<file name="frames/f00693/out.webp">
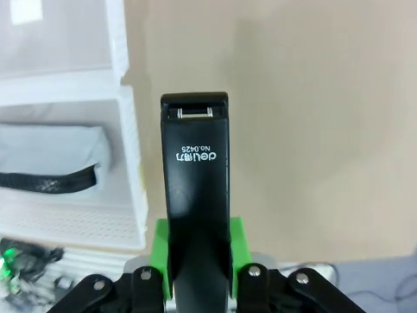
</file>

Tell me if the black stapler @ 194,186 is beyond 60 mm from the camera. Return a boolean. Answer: True
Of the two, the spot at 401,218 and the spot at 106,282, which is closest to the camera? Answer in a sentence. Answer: The spot at 106,282 sits closer.
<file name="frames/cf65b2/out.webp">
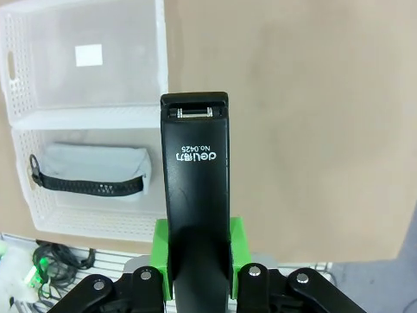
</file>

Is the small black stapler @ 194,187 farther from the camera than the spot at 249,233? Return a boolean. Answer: False
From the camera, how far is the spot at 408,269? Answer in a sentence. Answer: Its depth is about 1668 mm.
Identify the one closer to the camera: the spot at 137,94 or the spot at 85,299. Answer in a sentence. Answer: That would be the spot at 85,299.
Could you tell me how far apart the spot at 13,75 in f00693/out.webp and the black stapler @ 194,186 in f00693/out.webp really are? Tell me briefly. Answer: roughly 380 mm
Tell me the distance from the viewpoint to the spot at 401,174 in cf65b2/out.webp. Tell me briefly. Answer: 519 mm.
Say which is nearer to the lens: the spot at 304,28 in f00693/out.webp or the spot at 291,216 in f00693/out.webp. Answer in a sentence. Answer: It's the spot at 304,28 in f00693/out.webp.
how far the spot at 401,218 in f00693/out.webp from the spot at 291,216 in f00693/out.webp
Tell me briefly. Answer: About 202 mm apart.
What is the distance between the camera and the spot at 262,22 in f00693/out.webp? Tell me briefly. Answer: Around 330 mm.
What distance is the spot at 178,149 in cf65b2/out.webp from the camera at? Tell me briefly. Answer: Approximately 116 mm.
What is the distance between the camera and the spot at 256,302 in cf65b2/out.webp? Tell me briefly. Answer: Maybe 93 mm.
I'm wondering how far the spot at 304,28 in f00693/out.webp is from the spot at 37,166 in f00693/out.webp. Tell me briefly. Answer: Straight line: 373 mm.
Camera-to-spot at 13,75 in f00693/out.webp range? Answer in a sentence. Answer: It's roughly 365 mm from the lens.
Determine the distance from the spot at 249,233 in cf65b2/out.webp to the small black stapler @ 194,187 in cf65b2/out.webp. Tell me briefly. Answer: Estimated: 498 mm.
